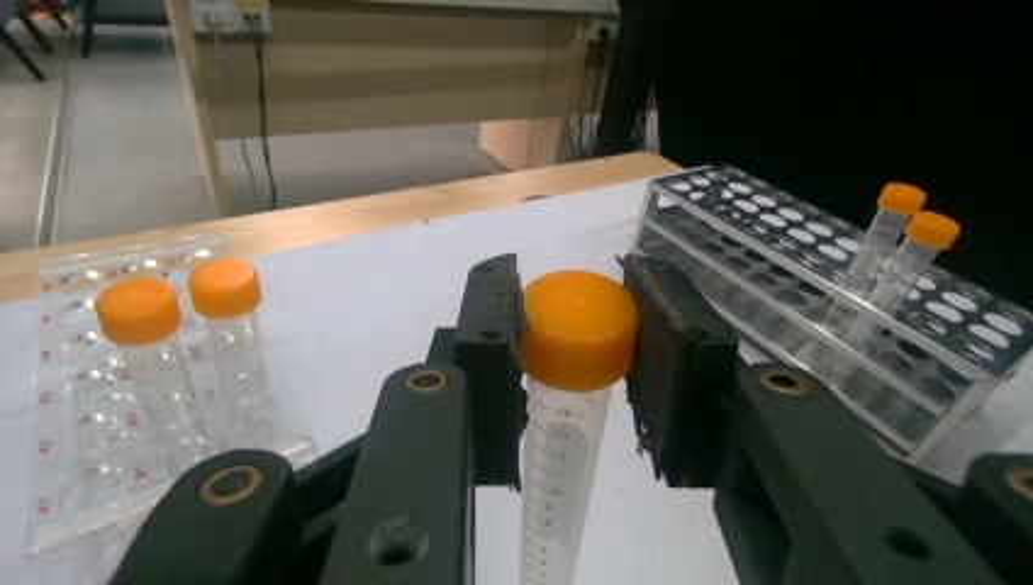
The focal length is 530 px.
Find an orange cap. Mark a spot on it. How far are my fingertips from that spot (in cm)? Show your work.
Where the fingertips would meet: pixel (560, 327), depth: about 11.4 cm
Orange cap: pixel (583, 310), depth: about 9.9 cm
Forward = object depth - fingertip depth = 9.9 - 11.4 = -1.5 cm
Right of the fingertips: about 0.3 cm
Down from the fingertips: about -0.4 cm
Straight-line distance = sqrt(forward^2 + right^2 + down^2) = sqrt((-1.5)^2 + 0.3^2 + (-0.4)^2) = 1.6 cm
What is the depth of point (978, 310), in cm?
31.1
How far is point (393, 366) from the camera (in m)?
0.316
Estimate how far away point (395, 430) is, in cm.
6.2
